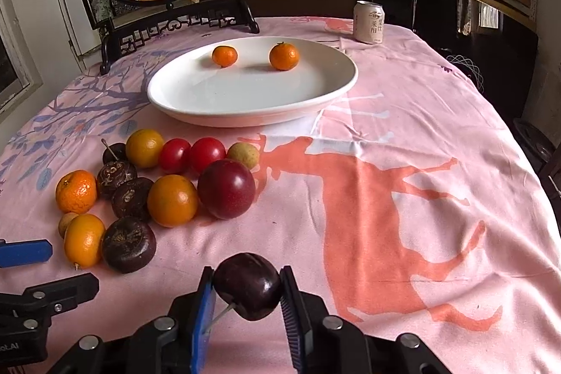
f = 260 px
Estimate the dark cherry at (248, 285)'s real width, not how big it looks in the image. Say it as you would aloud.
Three centimetres

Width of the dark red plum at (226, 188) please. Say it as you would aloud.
Four centimetres

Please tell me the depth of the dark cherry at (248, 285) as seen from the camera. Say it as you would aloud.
Ten centimetres

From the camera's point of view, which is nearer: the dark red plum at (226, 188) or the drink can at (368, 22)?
The dark red plum

